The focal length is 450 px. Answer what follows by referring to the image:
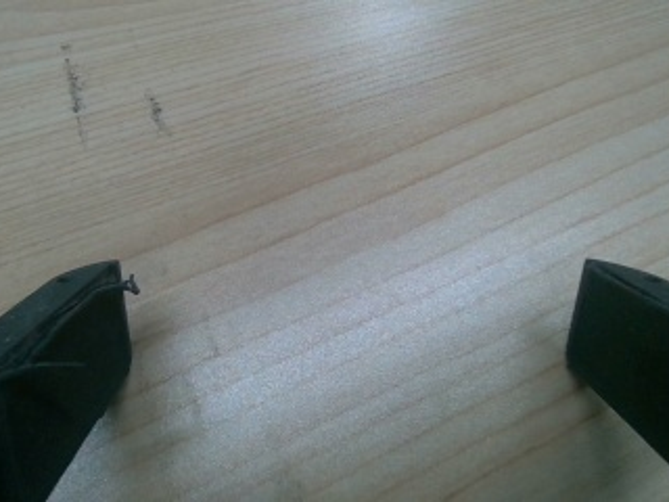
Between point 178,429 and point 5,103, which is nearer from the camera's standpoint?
point 178,429

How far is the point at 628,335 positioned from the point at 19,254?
125 millimetres

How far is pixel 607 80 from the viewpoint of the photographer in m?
0.14

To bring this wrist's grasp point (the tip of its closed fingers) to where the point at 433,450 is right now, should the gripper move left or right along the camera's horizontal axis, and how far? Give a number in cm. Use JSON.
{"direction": "right", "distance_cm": 1.8}

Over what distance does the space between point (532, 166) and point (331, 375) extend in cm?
7.7

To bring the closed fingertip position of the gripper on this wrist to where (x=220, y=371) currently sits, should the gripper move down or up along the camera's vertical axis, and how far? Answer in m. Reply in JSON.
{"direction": "down", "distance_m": 0.019}

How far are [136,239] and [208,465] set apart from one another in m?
0.05

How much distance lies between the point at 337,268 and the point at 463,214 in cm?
3.5

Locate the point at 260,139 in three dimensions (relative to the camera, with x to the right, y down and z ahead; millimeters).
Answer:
(-20, -30, 121)

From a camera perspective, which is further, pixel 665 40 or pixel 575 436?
pixel 665 40

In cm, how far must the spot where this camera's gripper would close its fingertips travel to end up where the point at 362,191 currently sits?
2.2

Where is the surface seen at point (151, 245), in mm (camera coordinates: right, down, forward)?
(-44, -1, 105)

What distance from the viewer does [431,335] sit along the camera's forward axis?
0.330 feet

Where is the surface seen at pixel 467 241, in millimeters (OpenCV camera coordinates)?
(32, -2, 112)

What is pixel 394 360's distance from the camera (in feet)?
0.32

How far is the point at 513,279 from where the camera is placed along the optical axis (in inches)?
4.26

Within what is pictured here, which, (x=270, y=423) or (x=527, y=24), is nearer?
(x=270, y=423)

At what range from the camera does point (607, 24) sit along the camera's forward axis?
0.490ft

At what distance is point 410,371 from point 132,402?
0.189 ft

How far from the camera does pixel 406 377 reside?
0.10 meters

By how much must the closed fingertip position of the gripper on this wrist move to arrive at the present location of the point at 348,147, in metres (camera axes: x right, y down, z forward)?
(0.002, -0.034, 0.009)

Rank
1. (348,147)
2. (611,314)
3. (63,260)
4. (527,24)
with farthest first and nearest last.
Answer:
(527,24) → (348,147) → (63,260) → (611,314)

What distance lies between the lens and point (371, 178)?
0.386 feet

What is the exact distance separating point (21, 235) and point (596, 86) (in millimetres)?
162

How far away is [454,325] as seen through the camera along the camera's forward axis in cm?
10.2

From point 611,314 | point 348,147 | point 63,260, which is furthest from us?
point 348,147

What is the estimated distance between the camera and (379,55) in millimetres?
137
